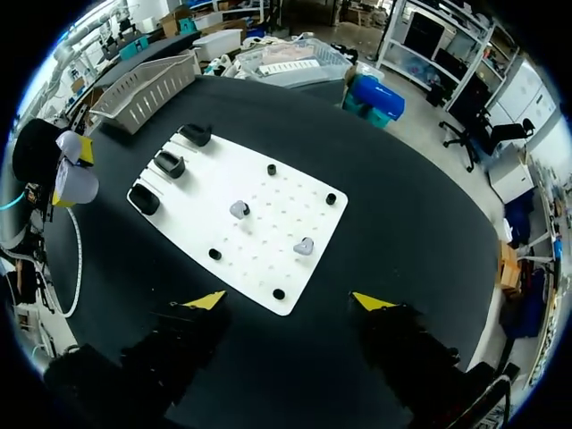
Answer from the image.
[request] Which object lies further away from the lens, point (306, 219) or point (241, 124)?
[reply] point (241, 124)
[request] Which object lies further away from the lens, point (230, 78) or point (291, 220)?
[reply] point (230, 78)
[request] Which object lies further away from the lens, point (170, 235) or point (146, 117)?
[reply] point (146, 117)
[request] What is the depth value of point (440, 217)?
[reply] ~23.2 cm
